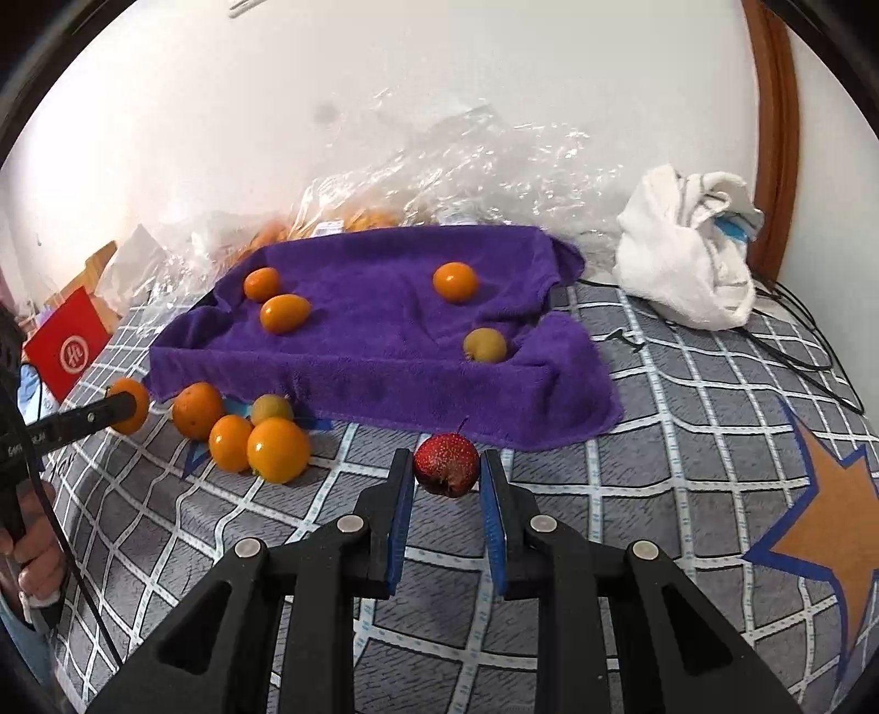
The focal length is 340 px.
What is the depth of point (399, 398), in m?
0.170
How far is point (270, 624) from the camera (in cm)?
4.9
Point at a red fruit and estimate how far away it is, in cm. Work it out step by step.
Pixel: (446, 459)
Edges: (446, 433), (446, 496)
Size in the image = 496 - 433 = 63 px
True size ~ 2.2 cm
Distance from the camera = focal length * true size / size in the image = 340 * 2.2 / 63 = 11.9 cm
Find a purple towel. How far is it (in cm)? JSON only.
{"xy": [377, 306], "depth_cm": 27.0}
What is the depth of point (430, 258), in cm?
31.9
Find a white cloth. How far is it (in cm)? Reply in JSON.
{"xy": [682, 251], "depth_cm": 18.9}
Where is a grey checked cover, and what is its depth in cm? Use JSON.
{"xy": [700, 467], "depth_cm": 12.9}
